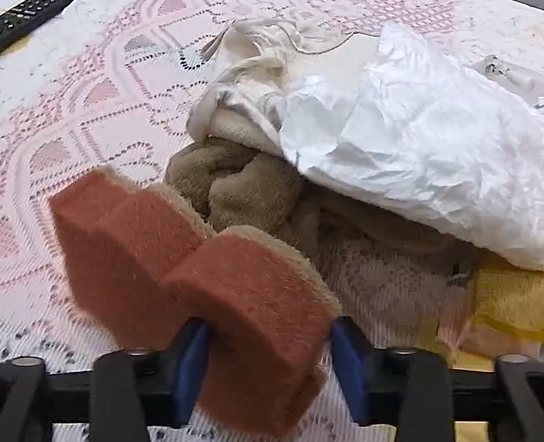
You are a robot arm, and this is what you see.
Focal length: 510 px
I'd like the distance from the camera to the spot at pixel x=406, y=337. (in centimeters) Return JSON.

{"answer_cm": 21.6}

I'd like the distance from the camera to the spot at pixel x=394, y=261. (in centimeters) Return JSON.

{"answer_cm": 24.5}

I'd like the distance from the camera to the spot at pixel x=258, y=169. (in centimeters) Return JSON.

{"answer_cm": 18.8}

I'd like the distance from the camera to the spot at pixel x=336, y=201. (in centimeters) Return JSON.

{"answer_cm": 20.1}

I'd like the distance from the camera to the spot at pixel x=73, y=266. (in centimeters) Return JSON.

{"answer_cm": 18.6}

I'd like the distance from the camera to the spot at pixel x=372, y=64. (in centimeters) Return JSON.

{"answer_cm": 18.9}

